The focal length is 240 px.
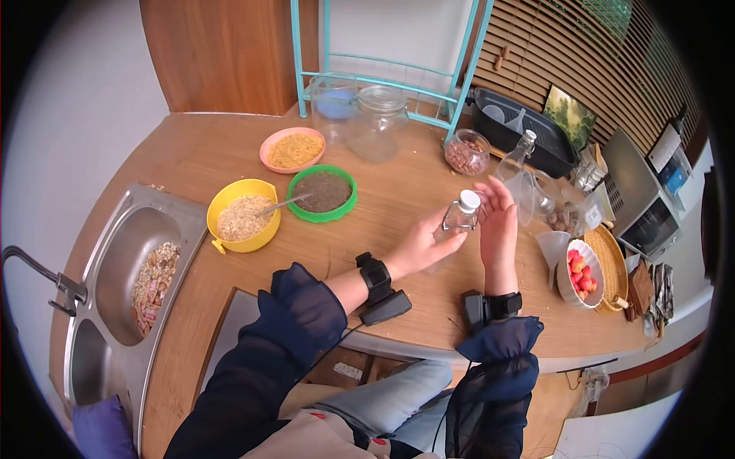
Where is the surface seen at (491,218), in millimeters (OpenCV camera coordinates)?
(195, -13, 316)

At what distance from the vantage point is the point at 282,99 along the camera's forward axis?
0.539 meters

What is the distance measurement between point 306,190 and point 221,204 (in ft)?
0.529

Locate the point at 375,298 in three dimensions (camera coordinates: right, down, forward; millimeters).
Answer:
(20, 98, 308)

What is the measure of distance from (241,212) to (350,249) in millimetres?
196

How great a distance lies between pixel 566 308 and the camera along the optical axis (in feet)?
1.094

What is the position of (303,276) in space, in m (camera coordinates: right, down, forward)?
(-0.078, 0.067, 0.304)

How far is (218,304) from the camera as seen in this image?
1.020 ft

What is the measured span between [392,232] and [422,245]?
107 mm

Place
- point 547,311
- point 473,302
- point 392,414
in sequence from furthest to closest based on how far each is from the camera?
point 392,414, point 547,311, point 473,302

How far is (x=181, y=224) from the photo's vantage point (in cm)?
37.8

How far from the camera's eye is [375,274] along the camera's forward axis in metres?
0.303

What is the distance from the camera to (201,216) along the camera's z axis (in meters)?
0.381

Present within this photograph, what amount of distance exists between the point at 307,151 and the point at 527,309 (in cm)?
54.0

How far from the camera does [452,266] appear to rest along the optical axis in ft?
1.237

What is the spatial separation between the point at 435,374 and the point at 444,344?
29.2cm

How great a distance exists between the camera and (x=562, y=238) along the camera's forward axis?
0.353 metres

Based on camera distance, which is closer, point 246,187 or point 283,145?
point 246,187

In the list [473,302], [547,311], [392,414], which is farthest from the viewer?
[392,414]

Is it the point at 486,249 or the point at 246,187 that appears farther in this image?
the point at 246,187

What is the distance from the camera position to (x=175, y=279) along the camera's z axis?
0.310 metres

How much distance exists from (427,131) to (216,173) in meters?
0.534
